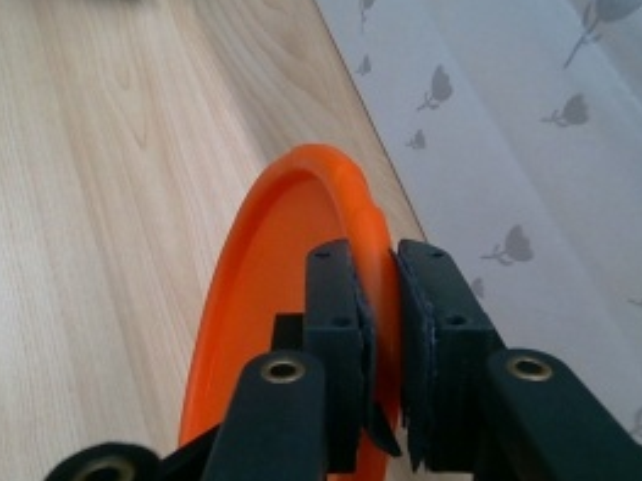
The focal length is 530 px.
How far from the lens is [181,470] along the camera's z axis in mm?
63

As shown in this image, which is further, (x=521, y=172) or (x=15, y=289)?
(x=15, y=289)

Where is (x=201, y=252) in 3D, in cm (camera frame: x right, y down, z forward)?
(-7.1, 0.7, 31.6)

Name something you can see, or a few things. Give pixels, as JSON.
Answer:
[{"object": "orange plate", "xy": [286, 247]}]

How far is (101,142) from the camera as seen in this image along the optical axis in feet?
1.101

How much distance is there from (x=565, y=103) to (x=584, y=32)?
2.7 centimetres

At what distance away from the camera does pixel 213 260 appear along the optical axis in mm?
315

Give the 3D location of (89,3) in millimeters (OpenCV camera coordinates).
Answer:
(-166, -170, 383)

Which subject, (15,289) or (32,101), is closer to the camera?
(15,289)

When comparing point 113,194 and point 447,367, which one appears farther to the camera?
point 113,194

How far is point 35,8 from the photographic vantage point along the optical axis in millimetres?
372

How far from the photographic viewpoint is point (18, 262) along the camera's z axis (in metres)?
0.295

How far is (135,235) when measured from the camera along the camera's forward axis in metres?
0.313

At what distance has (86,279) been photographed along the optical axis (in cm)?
29.7

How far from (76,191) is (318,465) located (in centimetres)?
30.6

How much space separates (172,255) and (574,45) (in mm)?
230

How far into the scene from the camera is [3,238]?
0.981 feet

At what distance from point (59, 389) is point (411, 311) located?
244 millimetres
